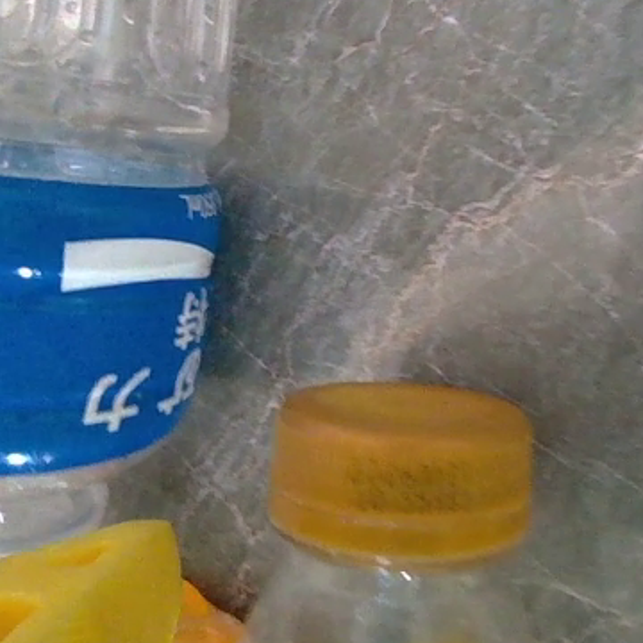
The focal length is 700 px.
Input: If x increases rightward in the image, is the image x of the blue-labelled bottle near (15, 329) minus the image x of the orange-capped bottle near (402, 468) positive or negative?
Output: negative
Input: If this picture were rotated 90 degrees clockwise, which of the orange-capped bottle near (402, 468) or the blue-labelled bottle near (15, 329) would be further left?
Output: the orange-capped bottle
Input: Suppose the blue-labelled bottle near (15, 329) gets flicked horizontally so it crosses the whole picture before leaving. Does it go left or right?
Output: right
